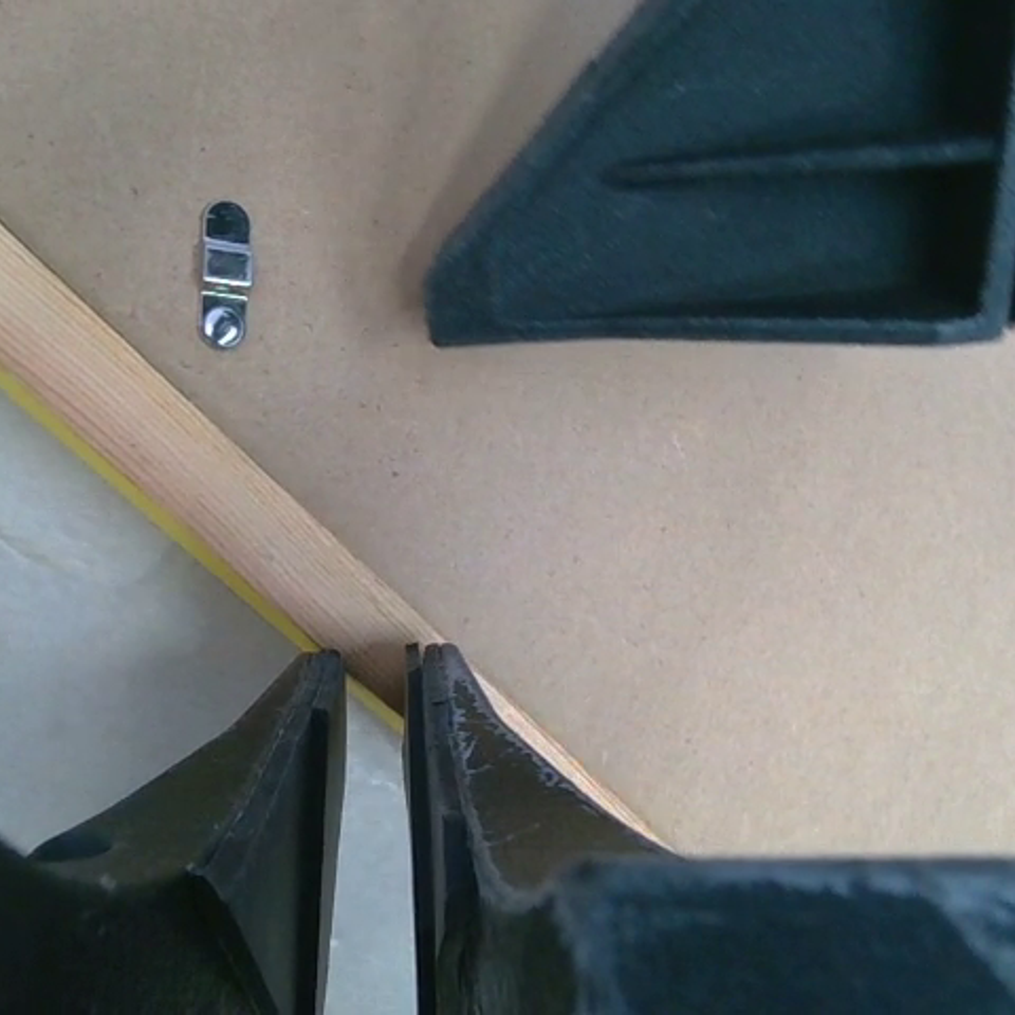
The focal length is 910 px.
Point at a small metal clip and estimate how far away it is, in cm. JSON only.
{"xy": [225, 216], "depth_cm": 14.4}
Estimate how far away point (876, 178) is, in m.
0.12
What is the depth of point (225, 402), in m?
0.14
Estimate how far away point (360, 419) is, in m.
0.15
